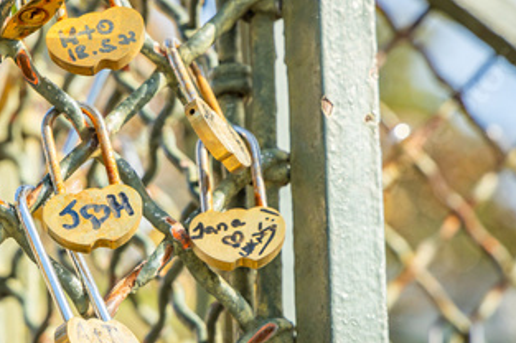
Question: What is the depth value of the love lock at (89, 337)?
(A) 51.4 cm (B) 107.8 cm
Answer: (A) 51.4 cm

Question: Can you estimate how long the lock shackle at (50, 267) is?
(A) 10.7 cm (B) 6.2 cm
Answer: (B) 6.2 cm

